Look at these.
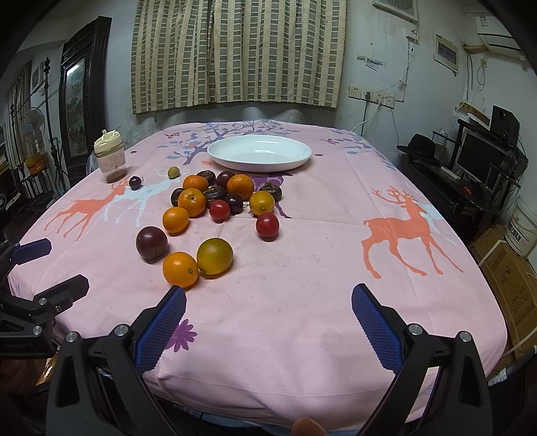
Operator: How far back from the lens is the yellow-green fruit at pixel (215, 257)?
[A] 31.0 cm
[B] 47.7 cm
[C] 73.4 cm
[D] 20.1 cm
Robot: [D] 20.1 cm
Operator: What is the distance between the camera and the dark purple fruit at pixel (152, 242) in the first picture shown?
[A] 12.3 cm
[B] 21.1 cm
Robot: [B] 21.1 cm
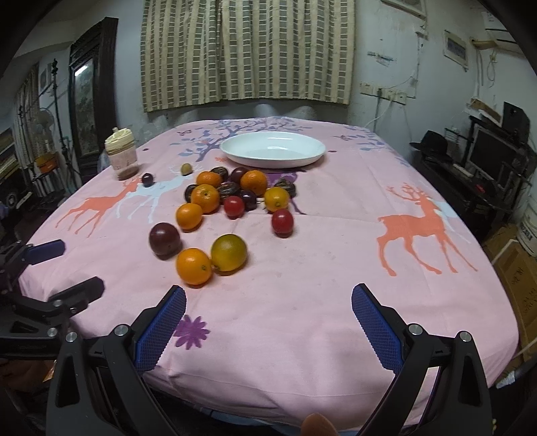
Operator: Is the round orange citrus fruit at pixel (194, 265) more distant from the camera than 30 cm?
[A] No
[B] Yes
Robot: [A] No
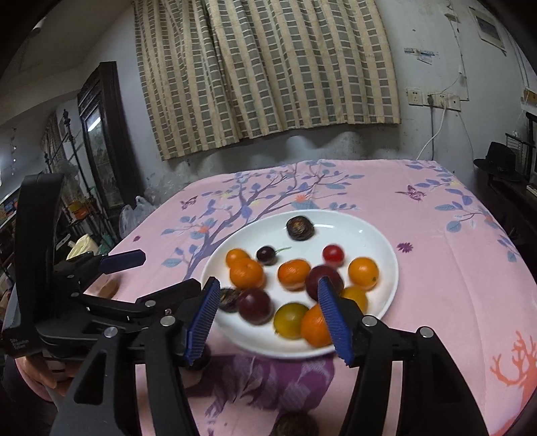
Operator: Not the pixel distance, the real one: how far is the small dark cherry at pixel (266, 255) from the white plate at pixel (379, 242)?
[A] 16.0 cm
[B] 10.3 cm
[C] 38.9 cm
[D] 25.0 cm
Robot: [A] 16.0 cm
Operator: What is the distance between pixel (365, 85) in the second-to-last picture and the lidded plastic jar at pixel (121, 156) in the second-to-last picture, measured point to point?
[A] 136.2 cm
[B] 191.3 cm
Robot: [A] 136.2 cm
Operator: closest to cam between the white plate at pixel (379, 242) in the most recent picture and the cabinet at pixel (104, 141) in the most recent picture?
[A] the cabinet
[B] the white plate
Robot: [B] the white plate
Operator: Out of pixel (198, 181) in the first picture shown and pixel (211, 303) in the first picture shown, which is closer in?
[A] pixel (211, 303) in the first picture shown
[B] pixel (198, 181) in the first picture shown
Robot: [A] pixel (211, 303) in the first picture shown
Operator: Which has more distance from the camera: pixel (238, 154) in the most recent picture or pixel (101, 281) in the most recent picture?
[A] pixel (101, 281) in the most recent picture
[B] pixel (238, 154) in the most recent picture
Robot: [B] pixel (238, 154) in the most recent picture
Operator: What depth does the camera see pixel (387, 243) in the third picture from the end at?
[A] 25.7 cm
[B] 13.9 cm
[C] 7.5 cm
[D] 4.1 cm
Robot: [A] 25.7 cm
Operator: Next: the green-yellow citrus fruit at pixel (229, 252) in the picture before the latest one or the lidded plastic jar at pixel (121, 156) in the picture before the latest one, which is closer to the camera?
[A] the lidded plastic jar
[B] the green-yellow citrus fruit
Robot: [B] the green-yellow citrus fruit
